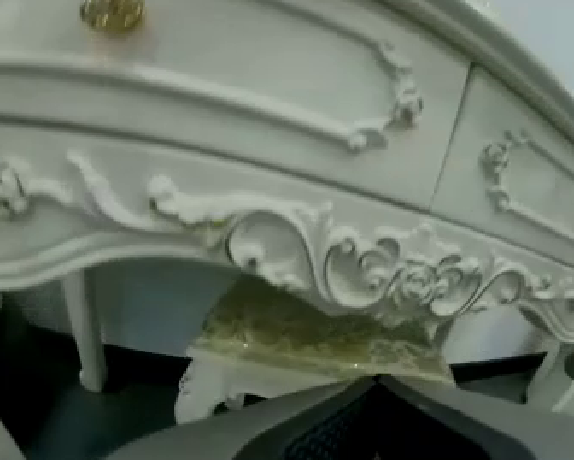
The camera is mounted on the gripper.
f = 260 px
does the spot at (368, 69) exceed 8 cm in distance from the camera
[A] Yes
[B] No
A
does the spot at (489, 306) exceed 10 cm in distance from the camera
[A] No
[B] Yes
B
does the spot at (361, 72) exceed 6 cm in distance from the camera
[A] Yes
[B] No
A
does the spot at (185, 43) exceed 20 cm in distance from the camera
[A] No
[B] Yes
A
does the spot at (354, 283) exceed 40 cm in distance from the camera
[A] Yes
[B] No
B
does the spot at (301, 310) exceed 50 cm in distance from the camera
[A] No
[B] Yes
A
